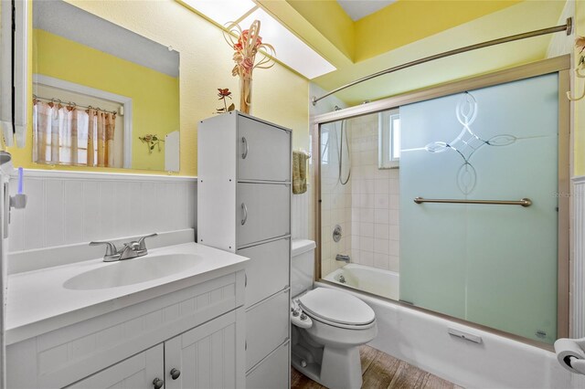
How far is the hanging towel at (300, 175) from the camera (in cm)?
192.0
